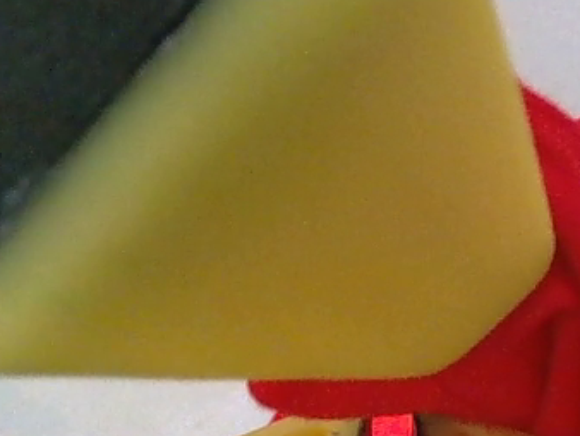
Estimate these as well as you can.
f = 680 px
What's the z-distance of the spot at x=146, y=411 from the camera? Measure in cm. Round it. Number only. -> 34
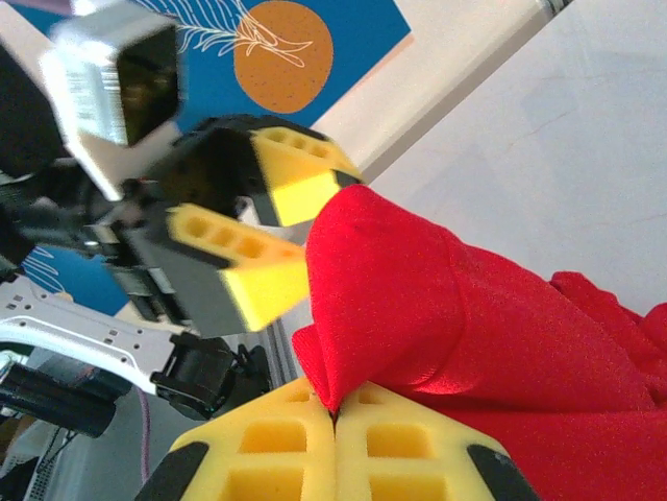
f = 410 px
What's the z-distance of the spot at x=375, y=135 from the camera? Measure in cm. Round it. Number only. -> 74
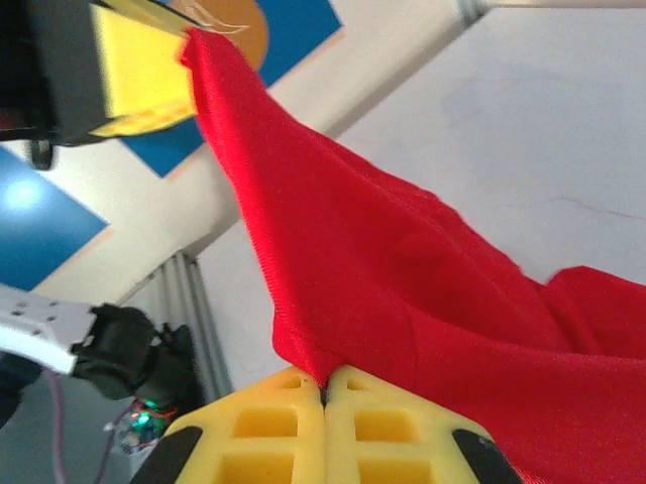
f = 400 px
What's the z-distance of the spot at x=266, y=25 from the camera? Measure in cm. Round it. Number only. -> 64
